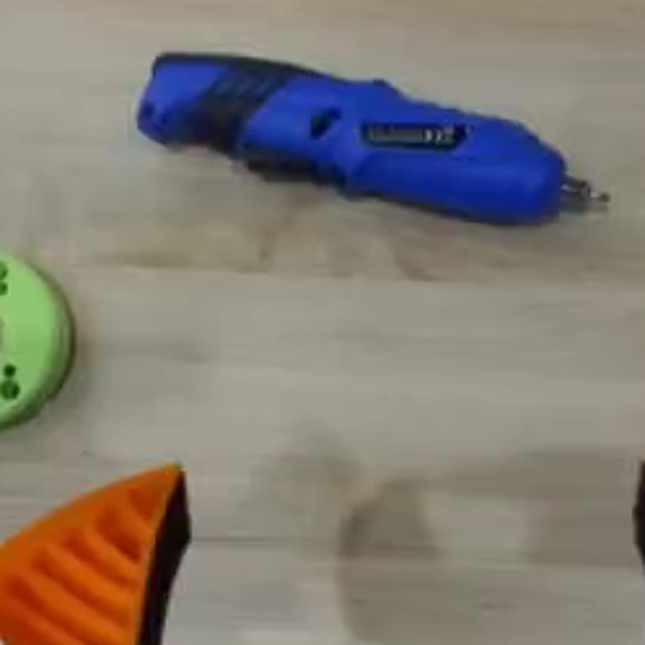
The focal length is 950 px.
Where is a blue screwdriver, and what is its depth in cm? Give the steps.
Position in the image: (322, 128)
Edge pixels: (145, 91), (588, 184)
Apparent size = sqrt((588 - 145)**2 + (184 - 91)**2) = 453 px
True size ~ 22.0 cm
Depth = focal length * true size / apparent size = 950 * 22.0 / 453 = 46.1 cm
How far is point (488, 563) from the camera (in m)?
0.465
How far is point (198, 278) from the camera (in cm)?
47.5
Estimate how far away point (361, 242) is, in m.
0.477
